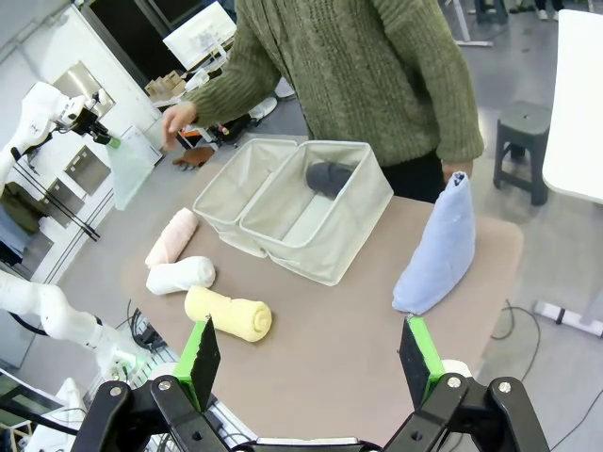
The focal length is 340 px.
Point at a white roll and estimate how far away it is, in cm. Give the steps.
Pixel: (168, 278)
Edge pixels: (178, 262), (182, 290)
Apparent size = sqrt((182 - 178)^2 + (290 - 262)^2) = 28 px
Physical size: about 7.6 cm
Depth = focal length * physical size / apparent size = 340 * 7.6 / 28 = 92.3 cm
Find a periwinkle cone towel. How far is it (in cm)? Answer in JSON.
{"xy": [443, 258], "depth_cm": 53.2}
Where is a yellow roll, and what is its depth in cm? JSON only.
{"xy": [246, 319], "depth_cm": 66.9}
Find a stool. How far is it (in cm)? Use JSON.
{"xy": [524, 122], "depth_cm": 135.2}
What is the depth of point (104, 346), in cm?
96.4
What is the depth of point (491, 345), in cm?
124.1
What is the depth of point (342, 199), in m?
0.653
